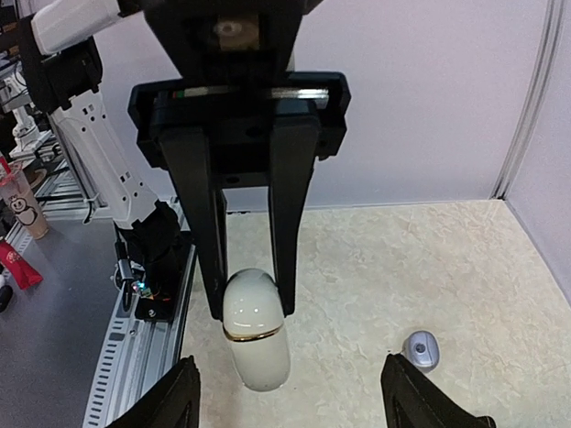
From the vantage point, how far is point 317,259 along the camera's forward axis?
544 mm

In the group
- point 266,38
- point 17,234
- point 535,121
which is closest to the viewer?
point 266,38

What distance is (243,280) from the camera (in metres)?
0.113

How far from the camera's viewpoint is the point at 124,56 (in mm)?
464

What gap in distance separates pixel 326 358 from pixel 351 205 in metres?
0.387

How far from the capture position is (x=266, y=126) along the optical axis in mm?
124

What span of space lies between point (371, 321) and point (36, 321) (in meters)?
0.605

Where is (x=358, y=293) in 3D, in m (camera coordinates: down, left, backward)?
(0.129, -0.119, -0.487)

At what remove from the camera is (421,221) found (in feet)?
1.981

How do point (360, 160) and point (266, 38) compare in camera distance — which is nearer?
point (266, 38)

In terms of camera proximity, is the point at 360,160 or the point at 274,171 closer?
the point at 274,171

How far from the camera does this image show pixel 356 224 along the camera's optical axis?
60.6 cm

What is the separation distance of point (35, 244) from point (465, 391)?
0.913 meters

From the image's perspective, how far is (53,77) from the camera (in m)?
0.265

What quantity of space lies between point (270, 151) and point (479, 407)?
45.1 cm

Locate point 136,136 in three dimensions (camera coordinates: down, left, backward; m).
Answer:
(-0.158, 0.304, -0.575)

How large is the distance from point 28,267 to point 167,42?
2.344ft

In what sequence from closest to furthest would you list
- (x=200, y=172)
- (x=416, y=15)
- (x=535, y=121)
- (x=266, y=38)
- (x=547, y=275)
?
(x=266, y=38) → (x=200, y=172) → (x=416, y=15) → (x=547, y=275) → (x=535, y=121)

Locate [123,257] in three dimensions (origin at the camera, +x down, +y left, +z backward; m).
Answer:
(0.064, 0.241, -0.420)

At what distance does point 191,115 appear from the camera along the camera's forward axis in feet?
0.381

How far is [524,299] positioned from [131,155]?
82.9cm

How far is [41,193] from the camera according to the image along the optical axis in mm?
748
